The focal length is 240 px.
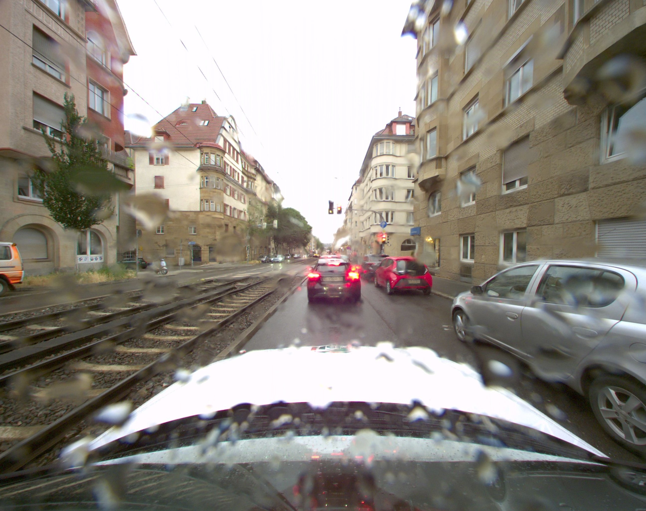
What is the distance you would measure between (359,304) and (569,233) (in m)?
6.25

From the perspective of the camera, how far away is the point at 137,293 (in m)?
9.55

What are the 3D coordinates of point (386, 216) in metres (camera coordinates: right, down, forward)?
(9.50, -6.05, 39.08)

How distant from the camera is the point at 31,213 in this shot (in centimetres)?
1314

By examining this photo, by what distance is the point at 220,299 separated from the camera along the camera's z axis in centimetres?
858

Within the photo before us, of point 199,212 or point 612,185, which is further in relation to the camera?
point 199,212

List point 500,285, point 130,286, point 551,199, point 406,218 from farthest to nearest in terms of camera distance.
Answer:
point 406,218, point 130,286, point 551,199, point 500,285

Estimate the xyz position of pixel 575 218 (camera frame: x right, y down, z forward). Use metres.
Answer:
(6.82, -0.97, 6.64)

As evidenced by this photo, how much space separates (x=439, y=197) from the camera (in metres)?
16.6

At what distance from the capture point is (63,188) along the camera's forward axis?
11.2m

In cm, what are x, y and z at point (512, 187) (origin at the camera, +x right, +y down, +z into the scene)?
(760, -269, 995)

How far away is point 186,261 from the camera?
34.6 meters

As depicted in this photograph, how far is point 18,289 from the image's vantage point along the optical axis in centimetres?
917

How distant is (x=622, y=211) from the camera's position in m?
5.59

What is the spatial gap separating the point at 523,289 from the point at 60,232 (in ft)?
71.8

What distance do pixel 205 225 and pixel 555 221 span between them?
120 feet

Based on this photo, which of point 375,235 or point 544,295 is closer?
point 544,295

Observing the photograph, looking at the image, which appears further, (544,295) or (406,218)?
(406,218)

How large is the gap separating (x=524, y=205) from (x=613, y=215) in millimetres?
2715

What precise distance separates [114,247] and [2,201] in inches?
259

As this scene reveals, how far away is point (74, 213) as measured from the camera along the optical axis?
38.6ft

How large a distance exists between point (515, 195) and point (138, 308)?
12768 millimetres

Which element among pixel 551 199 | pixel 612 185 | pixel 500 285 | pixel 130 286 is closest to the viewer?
pixel 500 285
